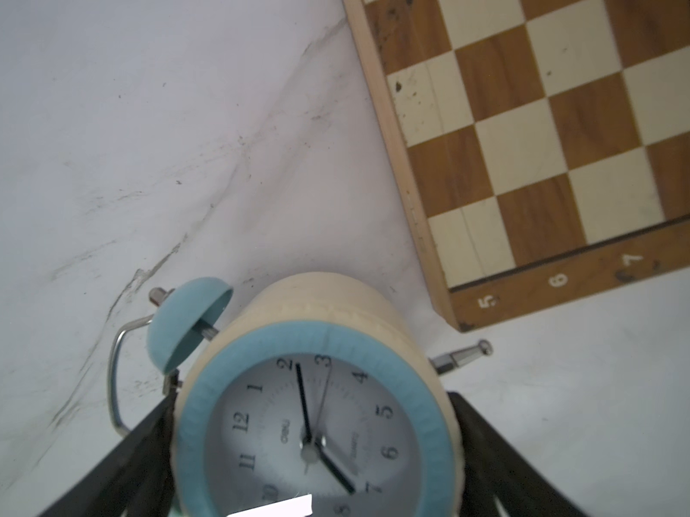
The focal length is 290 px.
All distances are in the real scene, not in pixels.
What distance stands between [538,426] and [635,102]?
0.435ft

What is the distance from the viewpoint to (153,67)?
13.1 cm

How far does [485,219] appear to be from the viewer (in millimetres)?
115

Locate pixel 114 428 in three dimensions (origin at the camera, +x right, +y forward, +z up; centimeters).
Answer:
(-11.9, 13.9, -8.2)

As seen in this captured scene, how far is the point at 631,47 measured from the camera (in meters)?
0.116

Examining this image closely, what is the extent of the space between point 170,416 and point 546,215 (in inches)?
5.55

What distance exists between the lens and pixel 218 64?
0.133 metres

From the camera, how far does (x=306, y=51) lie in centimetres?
13.5

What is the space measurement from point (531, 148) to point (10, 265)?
0.818ft

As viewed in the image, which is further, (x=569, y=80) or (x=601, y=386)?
(x=601, y=386)

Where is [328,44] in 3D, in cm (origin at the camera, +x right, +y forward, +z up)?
(-0.9, 13.5, 9.6)

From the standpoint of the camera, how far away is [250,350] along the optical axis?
0.073 metres

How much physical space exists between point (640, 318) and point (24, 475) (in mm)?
318

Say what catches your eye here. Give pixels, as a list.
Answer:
- alarm clock [317,416]

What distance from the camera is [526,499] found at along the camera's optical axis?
71mm

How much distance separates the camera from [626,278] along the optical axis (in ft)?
0.385
